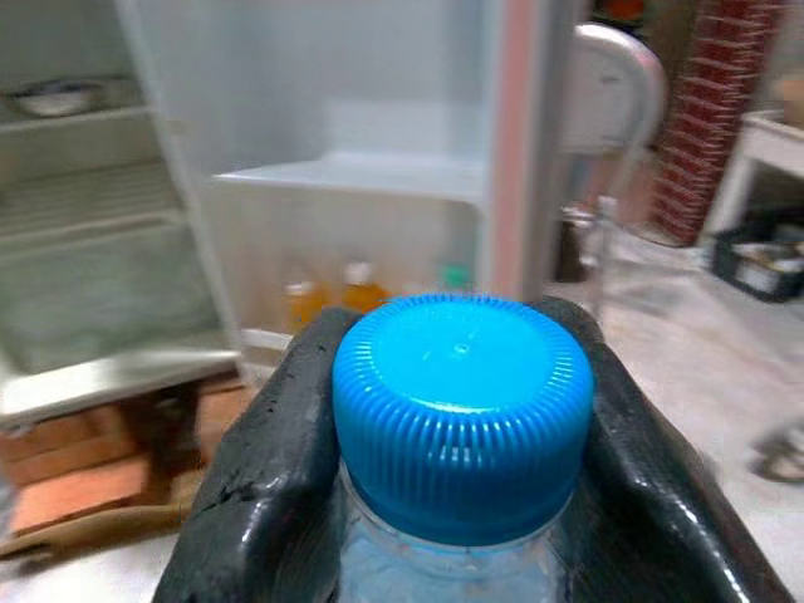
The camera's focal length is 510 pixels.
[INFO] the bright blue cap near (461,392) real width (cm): 3.1
